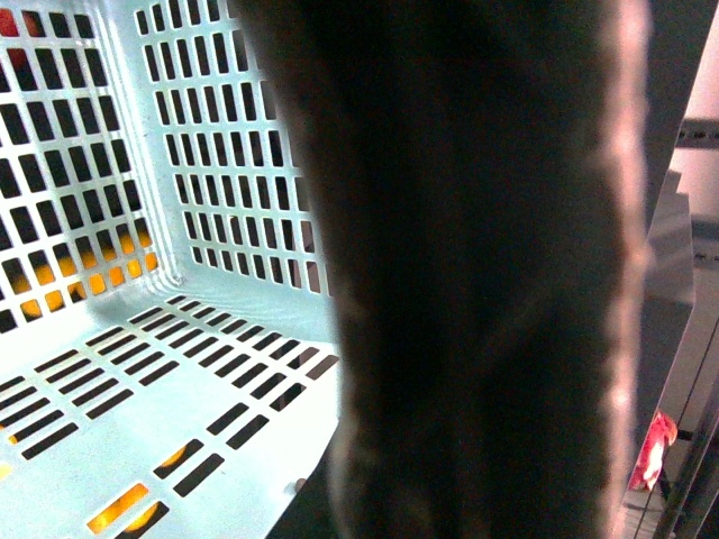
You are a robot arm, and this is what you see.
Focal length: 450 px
From the viewpoint of this photo, the basket located at column 226, row 168 is 0.292 meters away.
In this photo, of point column 67, row 385 and point column 78, row 280, the one closer to the camera is point column 67, row 385.
The camera is separated from point column 89, row 253 by 0.298 meters.
A straight line from point column 89, row 253 to point column 78, row 280 would be 0.019 meters long.
The estimated depth of point column 65, row 328 from the camera is 0.294 meters.
Measured from the camera, point column 17, row 211 is 0.259 meters away.
In the real scene, the basket located at column 226, row 168 and point column 236, row 102 are separated by 0.044 meters, point to point.
